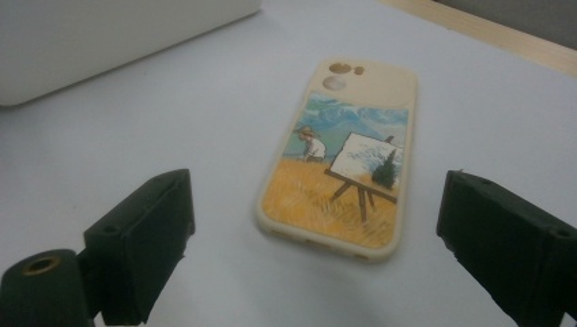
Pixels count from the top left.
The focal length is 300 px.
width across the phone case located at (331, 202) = 78 millimetres
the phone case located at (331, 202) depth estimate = 163 millimetres
